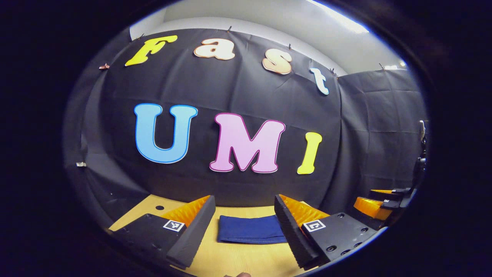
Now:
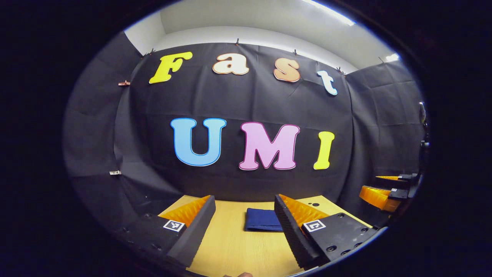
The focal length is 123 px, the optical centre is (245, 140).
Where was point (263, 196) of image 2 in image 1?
[238, 202]
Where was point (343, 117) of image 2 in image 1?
[332, 119]
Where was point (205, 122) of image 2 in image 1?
[172, 109]
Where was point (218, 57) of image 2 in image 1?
[203, 41]
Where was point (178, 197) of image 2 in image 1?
[144, 197]
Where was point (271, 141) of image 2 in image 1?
[251, 138]
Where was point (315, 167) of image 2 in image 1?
[299, 171]
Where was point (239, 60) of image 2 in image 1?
[225, 46]
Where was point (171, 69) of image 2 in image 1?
[150, 51]
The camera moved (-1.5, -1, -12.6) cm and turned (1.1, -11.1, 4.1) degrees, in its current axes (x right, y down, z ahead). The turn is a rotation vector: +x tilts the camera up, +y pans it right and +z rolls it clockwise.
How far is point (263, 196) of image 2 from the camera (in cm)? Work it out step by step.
Same point in image 1: (238, 202)
Lens distortion: too large to triangulate
Depth by eye ≈ 74.0 cm
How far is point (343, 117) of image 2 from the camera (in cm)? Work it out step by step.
Same point in image 1: (332, 119)
Lens distortion: too large to triangulate
Depth by eye ≈ 70.7 cm
